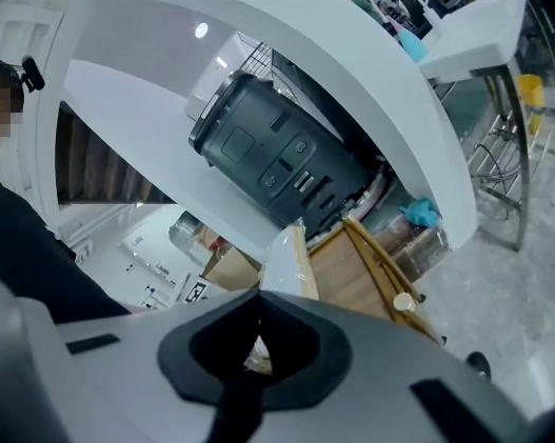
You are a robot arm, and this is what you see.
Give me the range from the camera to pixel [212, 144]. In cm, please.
Approx. 73.7 cm
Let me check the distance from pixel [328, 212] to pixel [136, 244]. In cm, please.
Approx. 320.8 cm
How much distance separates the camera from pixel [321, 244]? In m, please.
Approx. 0.431 m
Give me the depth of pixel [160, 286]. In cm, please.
Approx. 226.6 cm
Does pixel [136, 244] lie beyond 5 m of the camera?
No
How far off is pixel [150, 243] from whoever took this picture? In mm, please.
Approx. 2423 mm
